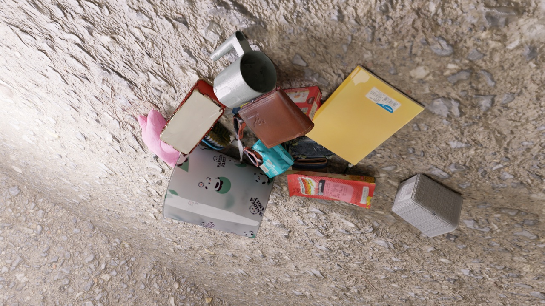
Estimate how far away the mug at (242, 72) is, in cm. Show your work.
Opposite edges: (226, 39), (271, 90)
Real size ≈ 13.0 cm
Apparent size = √((271 - 226)² + (90 - 39)²) = 68 px
Focal length ≈ 390 px
Depth = focal length × real size / apparent size = 390 × 13.0 / 68 = 74.6 cm
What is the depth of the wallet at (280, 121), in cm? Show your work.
Opposite edges: (257, 97), (294, 138)
Real size ≈ 10.3 cm
Apparent size = √((294 - 257)² + (138 - 97)²) = 55 px
Depth = focal length × real size / apparent size = 390 × 10.3 / 55 = 73.0 cm
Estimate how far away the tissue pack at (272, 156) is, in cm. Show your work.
Opposite edges: (257, 140), (284, 171)
Real size ≈ 9.8 cm
Apparent size = √((284 - 257)² + (171 - 140)²) = 41 px
Depth = focal length × real size / apparent size = 390 × 9.8 / 41 = 93.2 cm
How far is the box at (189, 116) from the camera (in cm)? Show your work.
Opposite edges: (212, 85), (167, 144)
Real size ≈ 16.6 cm
Apparent size = √((212 - 167)² + (144 - 85)²) = 74 px
Depth = focal length × real size / apparent size = 390 × 16.6 / 74 = 87.5 cm
